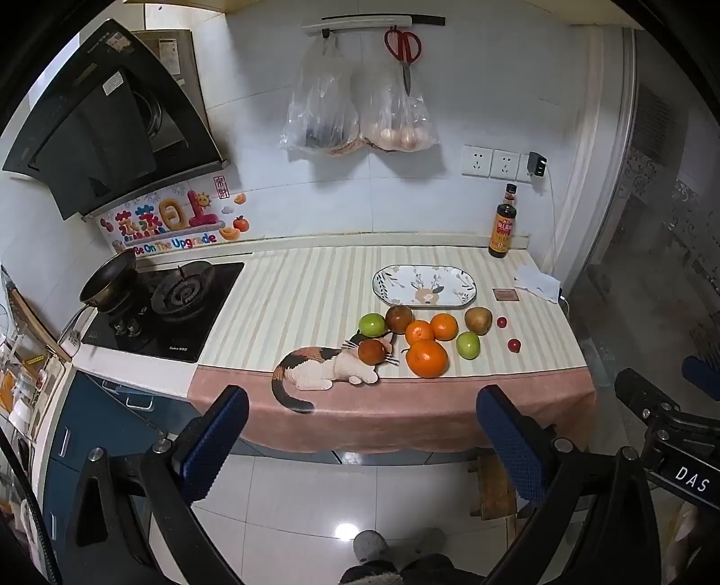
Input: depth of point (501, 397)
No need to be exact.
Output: 10 cm.
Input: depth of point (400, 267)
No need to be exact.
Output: 77 cm.
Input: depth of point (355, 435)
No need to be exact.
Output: 57 cm.
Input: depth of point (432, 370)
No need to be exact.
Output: 53 cm.
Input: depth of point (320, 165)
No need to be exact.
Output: 71 cm.
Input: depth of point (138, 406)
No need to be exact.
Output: 62 cm.
